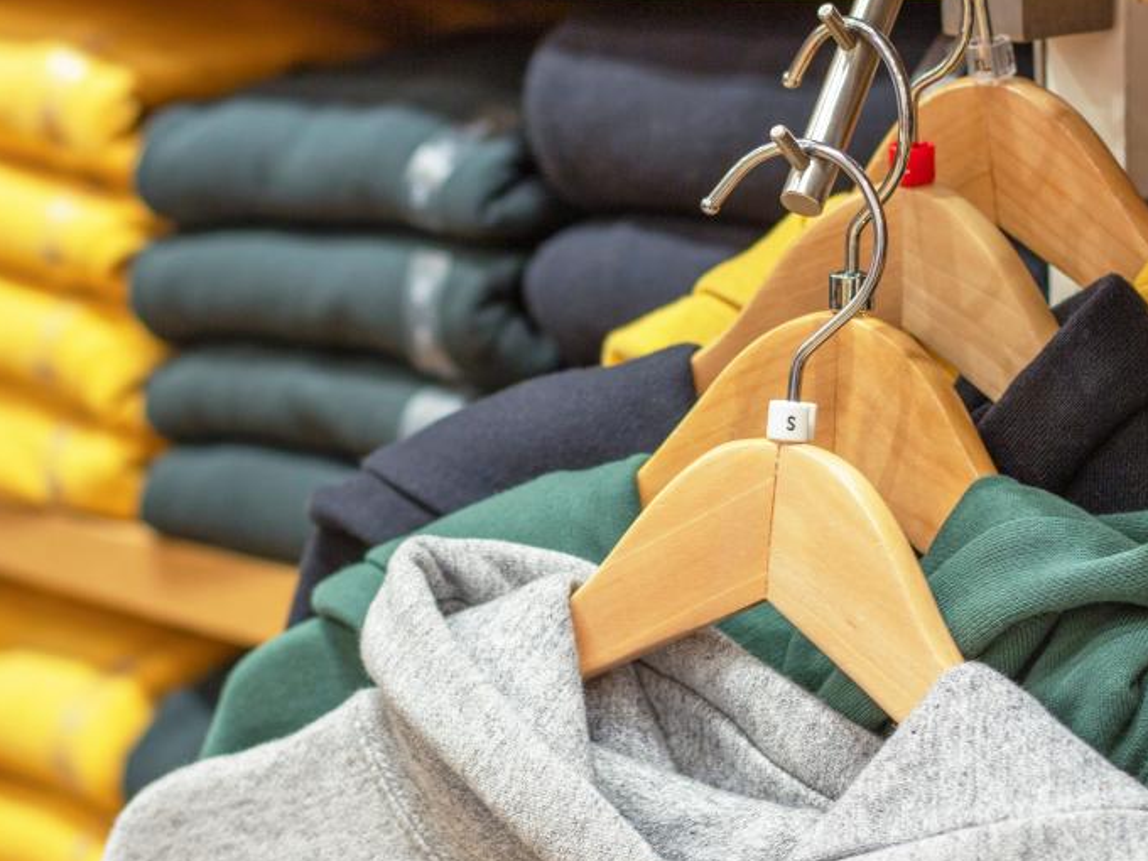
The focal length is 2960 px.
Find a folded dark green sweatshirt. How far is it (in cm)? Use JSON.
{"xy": [363, 149], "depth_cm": 196.5}
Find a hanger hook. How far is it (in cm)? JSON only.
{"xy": [873, 210], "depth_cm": 124.7}
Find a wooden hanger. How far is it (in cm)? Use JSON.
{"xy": [779, 534], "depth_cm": 126.5}
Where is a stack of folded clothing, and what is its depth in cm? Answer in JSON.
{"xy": [335, 277], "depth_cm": 200.4}
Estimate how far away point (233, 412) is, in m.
2.111
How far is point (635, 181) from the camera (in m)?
1.792
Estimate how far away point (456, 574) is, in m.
1.370
